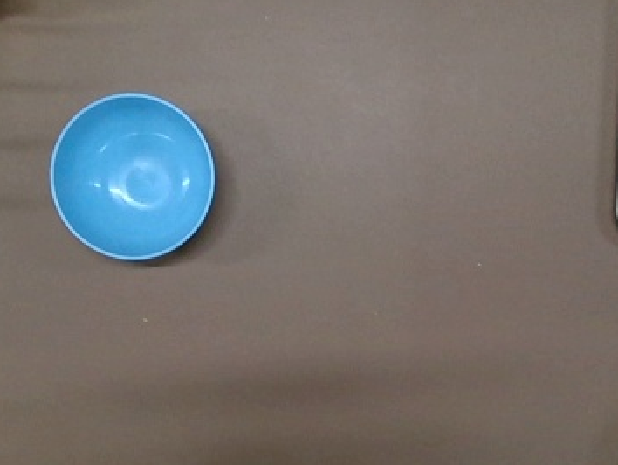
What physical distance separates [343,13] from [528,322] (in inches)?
12.51

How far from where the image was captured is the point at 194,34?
599mm

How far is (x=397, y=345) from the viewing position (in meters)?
0.60

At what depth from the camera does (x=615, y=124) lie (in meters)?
0.60

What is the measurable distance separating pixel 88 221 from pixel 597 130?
0.45m

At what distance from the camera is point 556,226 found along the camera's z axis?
60.0cm

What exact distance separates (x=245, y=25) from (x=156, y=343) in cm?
29.2

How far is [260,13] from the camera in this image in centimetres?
59.9

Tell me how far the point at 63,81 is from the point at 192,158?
0.14 metres

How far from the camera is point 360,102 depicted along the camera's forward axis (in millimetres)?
599

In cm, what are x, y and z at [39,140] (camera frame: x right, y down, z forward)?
(-23.9, -8.1, 60.2)

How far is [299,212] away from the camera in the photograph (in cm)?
60.1

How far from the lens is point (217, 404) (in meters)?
0.60

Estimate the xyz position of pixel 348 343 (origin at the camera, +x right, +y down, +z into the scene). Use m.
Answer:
(0.035, 0.100, 0.602)

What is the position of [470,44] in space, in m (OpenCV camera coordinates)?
(0.141, -0.163, 0.598)

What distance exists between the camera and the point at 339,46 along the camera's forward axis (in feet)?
1.96

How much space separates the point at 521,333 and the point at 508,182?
5.29 inches

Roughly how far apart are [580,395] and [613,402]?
0.03 m
